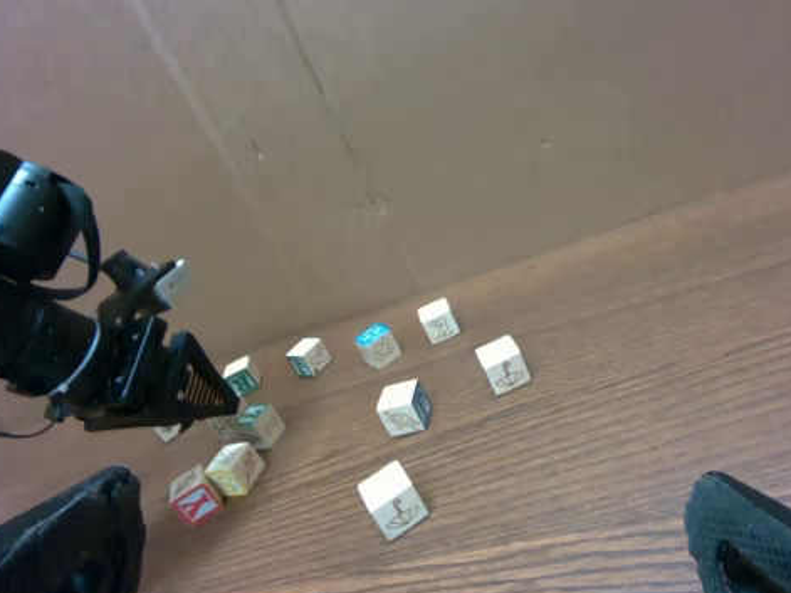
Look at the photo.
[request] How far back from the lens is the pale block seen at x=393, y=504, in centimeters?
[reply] I'd estimate 33.2cm.
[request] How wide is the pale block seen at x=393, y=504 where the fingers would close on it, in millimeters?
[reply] Around 29mm, I'd say.
